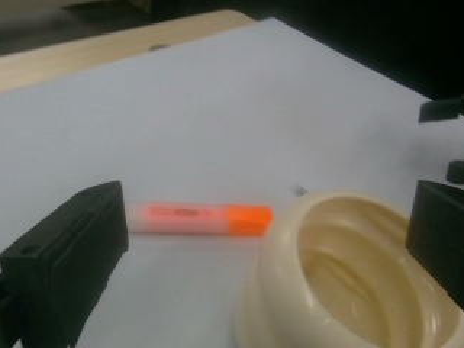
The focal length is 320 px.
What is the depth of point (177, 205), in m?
0.251
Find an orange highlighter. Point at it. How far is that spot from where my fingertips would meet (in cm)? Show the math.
Where the fingertips would meet: pixel (262, 195), depth ≈ 11.4 cm
Orange highlighter: pixel (152, 216), depth ≈ 23.8 cm
Ahead = object depth - fingertip depth = 23.8 - 11.4 = 12.4 cm
Right of the fingertips ≈ -7.2 cm
Down from the fingertips ≈ 2.5 cm
Total distance = sqrt(ahead^2 + right^2 + down^2) = sqrt(12.4^2 + (-7.2)^2 + 2.5^2) = 14.6 cm
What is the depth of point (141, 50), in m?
0.468
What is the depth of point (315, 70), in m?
0.490
